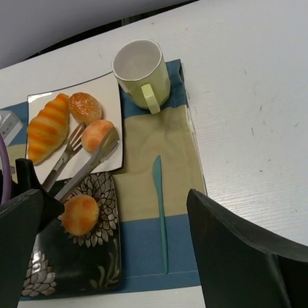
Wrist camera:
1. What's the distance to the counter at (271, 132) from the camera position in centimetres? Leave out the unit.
47.0
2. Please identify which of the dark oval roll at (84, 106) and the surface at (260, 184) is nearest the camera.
surface at (260, 184)
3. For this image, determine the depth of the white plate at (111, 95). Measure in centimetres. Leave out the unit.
56.2
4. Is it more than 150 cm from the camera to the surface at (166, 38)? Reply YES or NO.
NO.
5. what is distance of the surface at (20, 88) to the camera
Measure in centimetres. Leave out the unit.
66.6
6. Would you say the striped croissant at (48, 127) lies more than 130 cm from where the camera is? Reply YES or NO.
NO.
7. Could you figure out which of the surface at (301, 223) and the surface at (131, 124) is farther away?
surface at (131, 124)
